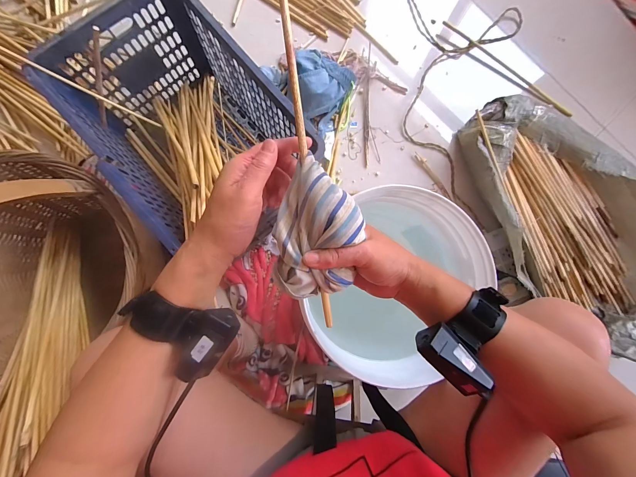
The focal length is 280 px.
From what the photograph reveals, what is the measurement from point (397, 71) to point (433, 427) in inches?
35.48

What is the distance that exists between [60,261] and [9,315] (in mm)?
166

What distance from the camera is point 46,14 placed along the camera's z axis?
2.681 feet

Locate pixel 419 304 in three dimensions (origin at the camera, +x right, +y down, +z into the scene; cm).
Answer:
(10.5, 6.8, 29.0)

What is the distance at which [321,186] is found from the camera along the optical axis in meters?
0.25

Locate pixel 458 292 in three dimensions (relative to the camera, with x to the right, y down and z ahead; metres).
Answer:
(0.137, 0.053, 0.273)

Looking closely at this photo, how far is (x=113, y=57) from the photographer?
0.61 meters

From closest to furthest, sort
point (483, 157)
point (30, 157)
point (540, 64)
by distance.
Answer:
point (30, 157)
point (483, 157)
point (540, 64)

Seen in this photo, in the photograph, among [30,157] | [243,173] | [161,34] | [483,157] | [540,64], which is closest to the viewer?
[243,173]

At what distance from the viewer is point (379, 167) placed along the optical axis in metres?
0.82

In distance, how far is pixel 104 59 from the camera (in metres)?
0.61

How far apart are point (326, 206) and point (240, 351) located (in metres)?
0.55

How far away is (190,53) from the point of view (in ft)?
2.37

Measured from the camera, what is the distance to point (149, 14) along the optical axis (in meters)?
0.59

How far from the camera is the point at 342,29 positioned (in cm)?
84.7

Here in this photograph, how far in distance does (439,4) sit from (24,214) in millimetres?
1323

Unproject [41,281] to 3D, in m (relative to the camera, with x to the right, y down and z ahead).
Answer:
(-0.586, 0.092, 0.593)

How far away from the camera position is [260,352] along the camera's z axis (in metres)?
0.75

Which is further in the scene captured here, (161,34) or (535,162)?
(535,162)

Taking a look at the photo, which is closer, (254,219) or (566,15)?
(254,219)

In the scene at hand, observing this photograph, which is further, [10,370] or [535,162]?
[535,162]

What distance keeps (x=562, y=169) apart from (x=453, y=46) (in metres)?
0.49

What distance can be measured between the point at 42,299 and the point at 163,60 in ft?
1.97
